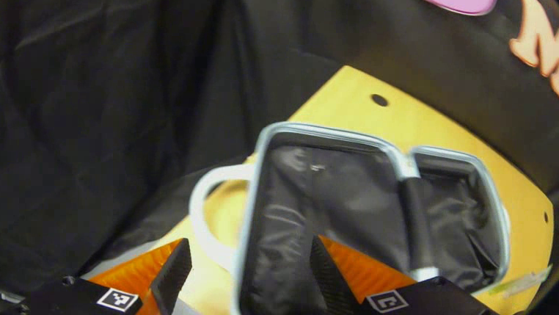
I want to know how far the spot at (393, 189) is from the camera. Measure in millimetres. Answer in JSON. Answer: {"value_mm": 305}
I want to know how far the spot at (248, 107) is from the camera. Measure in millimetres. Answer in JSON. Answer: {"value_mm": 870}
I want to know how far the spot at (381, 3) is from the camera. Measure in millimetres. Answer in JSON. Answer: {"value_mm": 433}
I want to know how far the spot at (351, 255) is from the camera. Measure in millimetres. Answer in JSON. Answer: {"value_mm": 116}
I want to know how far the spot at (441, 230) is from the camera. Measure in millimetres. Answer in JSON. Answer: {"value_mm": 317}
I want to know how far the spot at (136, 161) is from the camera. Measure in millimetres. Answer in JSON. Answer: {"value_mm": 568}
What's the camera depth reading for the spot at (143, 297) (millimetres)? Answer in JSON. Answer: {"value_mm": 63}
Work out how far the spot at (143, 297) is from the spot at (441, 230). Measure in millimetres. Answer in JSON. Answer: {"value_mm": 428}
